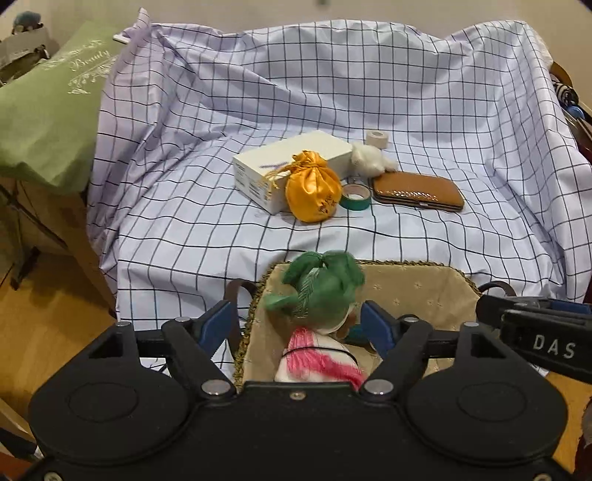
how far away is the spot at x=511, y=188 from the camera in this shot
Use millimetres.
401 millimetres
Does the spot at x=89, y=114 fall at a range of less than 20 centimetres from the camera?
no
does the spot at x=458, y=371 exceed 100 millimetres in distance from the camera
no
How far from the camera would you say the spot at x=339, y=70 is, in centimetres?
50.3 centimetres
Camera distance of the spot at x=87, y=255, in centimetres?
56.1 centimetres
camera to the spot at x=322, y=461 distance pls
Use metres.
0.038 metres
